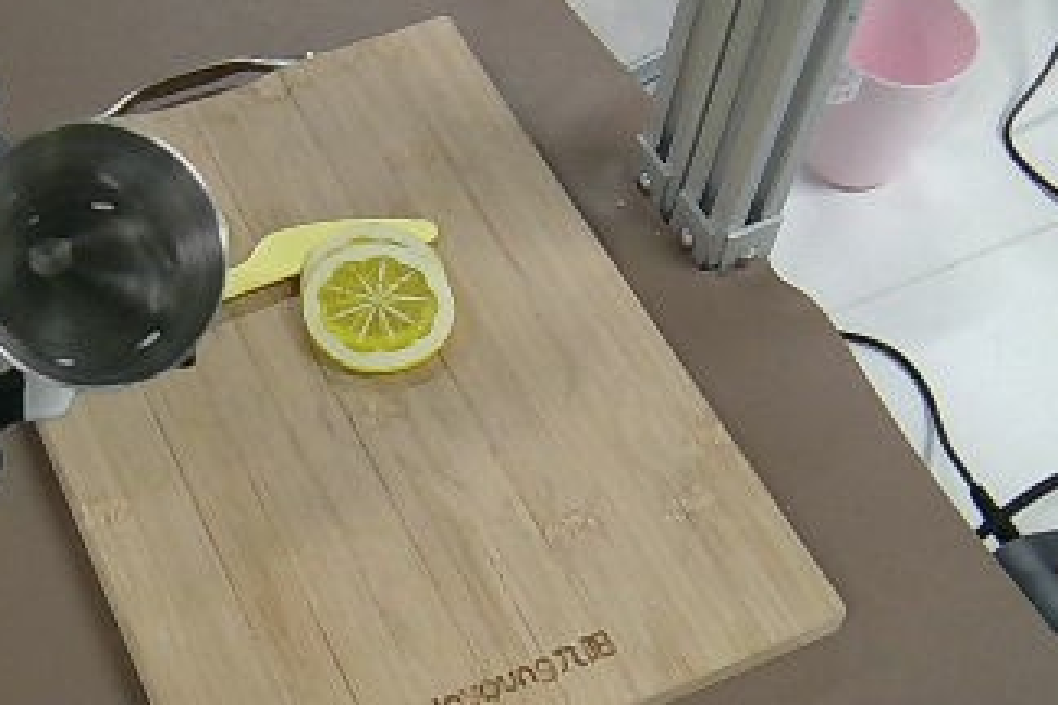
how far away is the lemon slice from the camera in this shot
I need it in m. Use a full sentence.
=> The distance from the camera to the lemon slice is 0.590m.
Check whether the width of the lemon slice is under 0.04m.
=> no
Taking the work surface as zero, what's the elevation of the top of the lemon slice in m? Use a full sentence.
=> Measured up from the work surface, the highest point of the lemon slice is at 0.028m.
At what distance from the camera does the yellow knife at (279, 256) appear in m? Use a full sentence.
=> Along the camera's viewing axis, the yellow knife at (279, 256) is 0.603m out.
